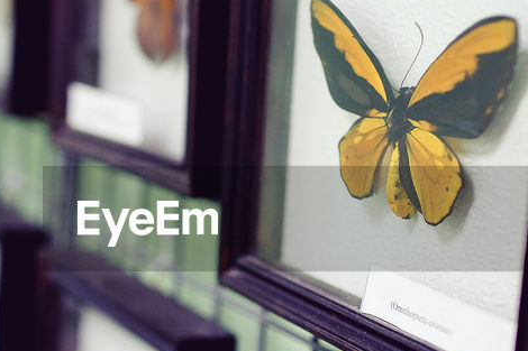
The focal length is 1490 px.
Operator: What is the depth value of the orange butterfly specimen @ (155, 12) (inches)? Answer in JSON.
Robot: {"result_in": 34.6}
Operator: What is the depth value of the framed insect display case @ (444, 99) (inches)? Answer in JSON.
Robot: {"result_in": 26.2}
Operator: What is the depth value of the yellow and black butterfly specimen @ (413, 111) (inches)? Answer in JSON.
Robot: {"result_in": 26.9}
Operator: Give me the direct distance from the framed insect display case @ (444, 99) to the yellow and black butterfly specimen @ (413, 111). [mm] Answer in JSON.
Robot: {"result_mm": 21}
